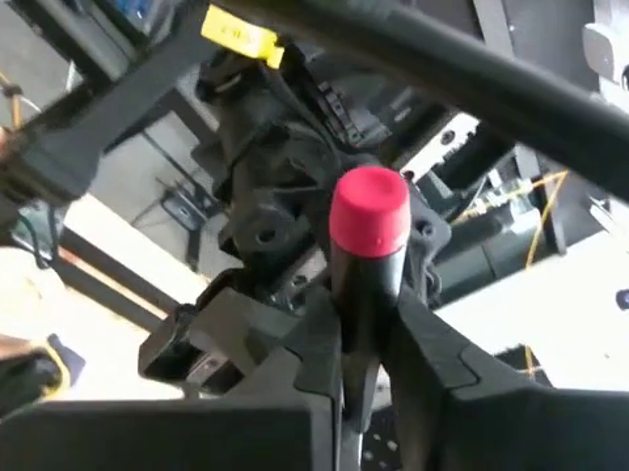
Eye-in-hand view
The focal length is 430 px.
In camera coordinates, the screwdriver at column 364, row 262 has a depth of 8 cm.
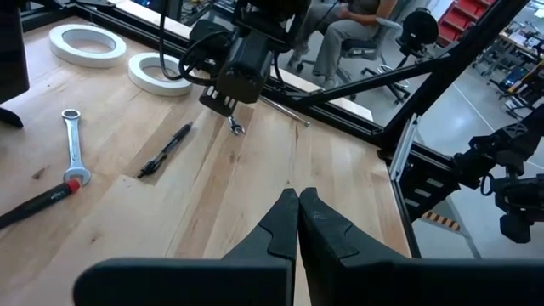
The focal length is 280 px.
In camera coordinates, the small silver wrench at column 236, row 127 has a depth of 50 cm.
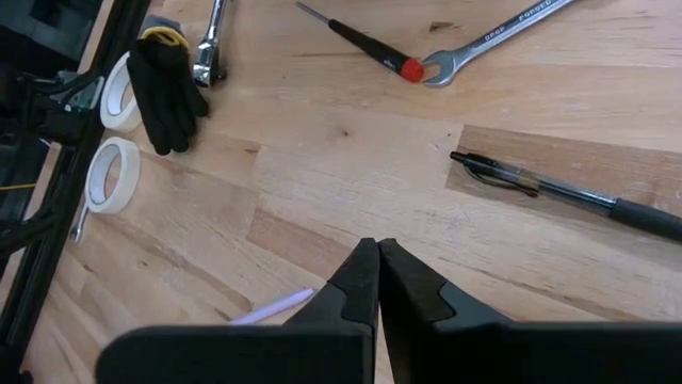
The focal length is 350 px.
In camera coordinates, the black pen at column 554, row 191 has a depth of 19 cm.
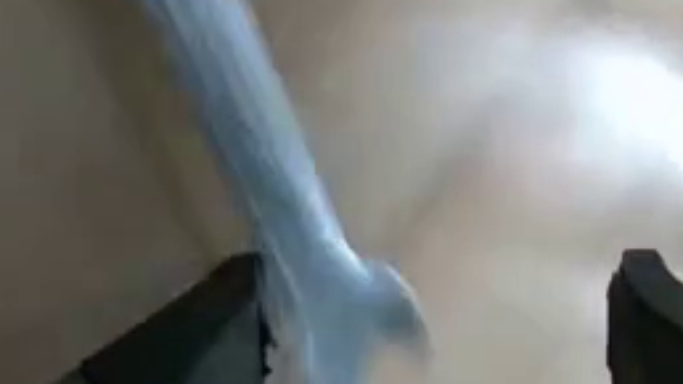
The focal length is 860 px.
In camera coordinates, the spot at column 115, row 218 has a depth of 9 cm.
